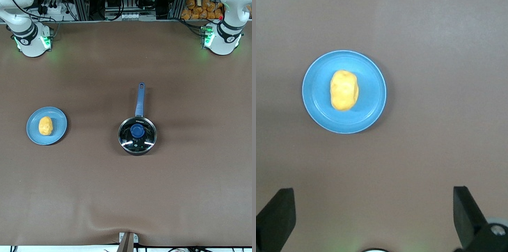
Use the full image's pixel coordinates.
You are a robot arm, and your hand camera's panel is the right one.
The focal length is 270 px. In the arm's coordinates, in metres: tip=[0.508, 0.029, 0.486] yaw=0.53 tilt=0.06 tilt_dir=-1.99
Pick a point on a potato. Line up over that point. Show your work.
Potato: at (344, 90)
Going straight down, the gripper lands at: (395, 88)
Error right in the image ≈ -0.110 m
Error up in the image ≈ 0.003 m
Image right, in the arm's axes = (cos(yaw), sin(yaw)) = (cos(0.53), sin(0.53)) = (0.863, 0.506)
Image up, in the arm's axes = (-sin(yaw), cos(yaw)) = (-0.506, 0.863)
Move = error right · image right + error up · image up = -0.110 · (0.863, 0.506) + 0.003 · (-0.506, 0.863) = (-0.096, -0.053) m
Goal = tip + move = (0.508, 0.029) + (-0.096, -0.053) = (0.412, -0.024) m
Length of the move = √((-0.096)² + (-0.053)²) = 0.110 m
Lined up before the move (within 0.02 m)? 0.110 ≥ 0.02, so no
